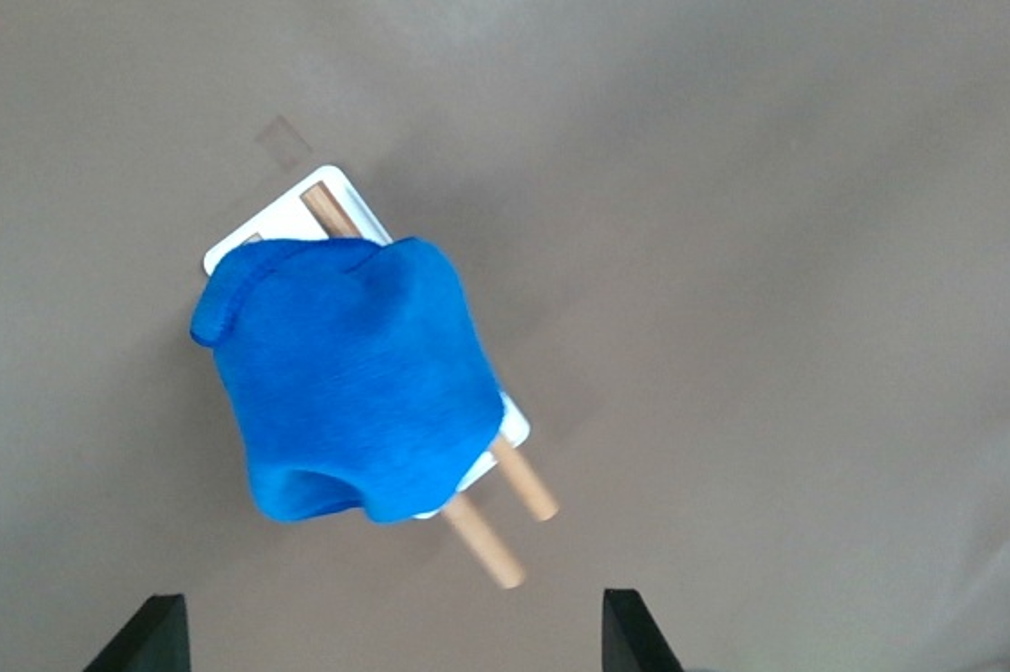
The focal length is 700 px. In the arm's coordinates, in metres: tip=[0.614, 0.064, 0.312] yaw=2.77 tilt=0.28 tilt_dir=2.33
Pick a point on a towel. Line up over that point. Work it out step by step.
Towel: pixel (351, 380)
Spot straight below the gripper: (336, 426)
Offset right in the image ≈ 0.008 m
Offset up in the image ≈ 0.017 m
Image right, in the arm's axes = (cos(yaw), sin(yaw)) = (cos(2.77), sin(2.77)) = (-0.932, 0.363)
Image up, in the arm's axes = (-sin(yaw), cos(yaw)) = (-0.363, -0.932)
Move = offset right × image right + offset up × image up = 0.008 × (-0.932, 0.363) + 0.017 × (-0.363, -0.932) = (-0.014, -0.013) m
Goal = tip + move = (0.614, 0.064) + (-0.014, -0.013) = (0.600, 0.051) m
Length of the move = √((-0.014)² + (-0.013)²) = 0.019 m
Lined up to begin with (within 0.02 m)? 0.019 < 0.02, so yes
